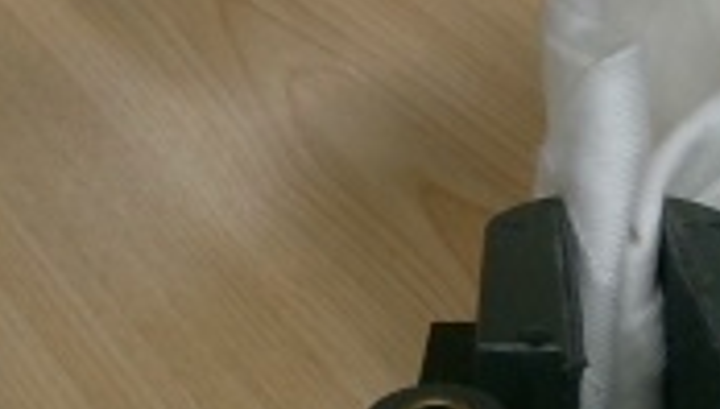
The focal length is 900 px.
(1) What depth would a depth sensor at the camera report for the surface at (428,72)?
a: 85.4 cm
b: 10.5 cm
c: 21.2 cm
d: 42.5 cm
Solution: c
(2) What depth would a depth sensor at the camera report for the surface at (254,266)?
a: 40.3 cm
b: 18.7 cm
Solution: b
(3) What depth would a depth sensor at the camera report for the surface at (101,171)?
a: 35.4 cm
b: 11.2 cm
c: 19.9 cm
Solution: c
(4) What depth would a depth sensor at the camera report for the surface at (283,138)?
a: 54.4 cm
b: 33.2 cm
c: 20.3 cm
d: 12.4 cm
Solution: c
